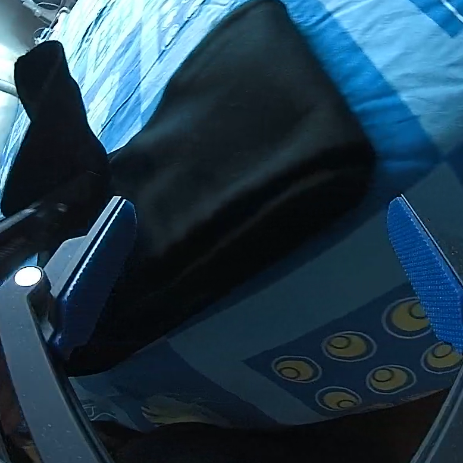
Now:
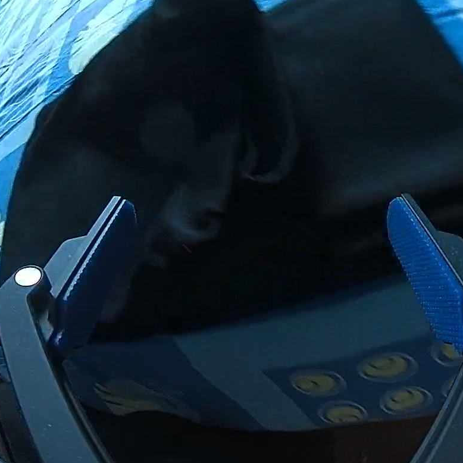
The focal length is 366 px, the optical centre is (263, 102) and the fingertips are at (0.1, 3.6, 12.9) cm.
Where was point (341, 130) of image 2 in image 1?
[225, 146]
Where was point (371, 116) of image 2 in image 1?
[242, 129]
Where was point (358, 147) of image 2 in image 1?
[235, 156]
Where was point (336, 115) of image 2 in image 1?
[221, 136]
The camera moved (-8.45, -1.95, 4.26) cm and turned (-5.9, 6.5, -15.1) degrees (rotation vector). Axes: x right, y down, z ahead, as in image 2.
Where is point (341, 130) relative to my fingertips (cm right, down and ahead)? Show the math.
Match in image 1: (225, 146)
Lens distortion: small
Without the rotation = (225, 146) rotated by (5.9, -6.5, 15.1) degrees = (178, 92)
Disparity in x = 178 - 341 = -163 px
Pixels from centre = 178 - 263 = -85 px
Depth = (focal length * move right - pixels from centre * move ahead) / disparity = (366 * (-8.45) - (-85) * 4.26) / (-163) = (-3092.7 - (-362.1)) / (-163) = -2730.6 / (-163) = 16.8 cm
Right of the camera = (x - centre x) * depth / focal length = (341 - 263) * 16.8 / 366 = 3.6 cm
Down from the camera = (y - centre y) * depth / focal length = (130 - 102) * 16.8 / 366 = 1.3 cm
Offset = (right, down, depth) - fingertips = (3.6, 1.3, 16.8) - (0.1, 3.6, 12.9) = (3.5, -2.3, 3.9) cm
Between the fingers? no
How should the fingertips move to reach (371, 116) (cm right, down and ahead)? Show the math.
Match in image 1: (242, 129)
Lens distortion: small
Without the rotation = (242, 129) rotated by (5.9, -6.5, 15.1) degrees = (199, 80)
Disparity in x = 199 - 371 = -172 px
Pixels from centre = 199 - 263 = -64 px
Depth = (focal length * move right - pixels from centre * move ahead) / disparity = (366 * (-8.45) - (-64) * 4.26) / (-172) = (-3092.7 - (-272.64)) / (-172) = -2820.06 / (-172) = 16.4 cm
Right of the camera ~ 5.0 cm
Down from the camera ~ 0.6 cm
Offset = (right, down, depth) - fingertips = (5.0, 0.6, 16.4) - (0.1, 3.6, 12.9) = (4.9, -3.0, 3.5) cm
Between the fingers? no
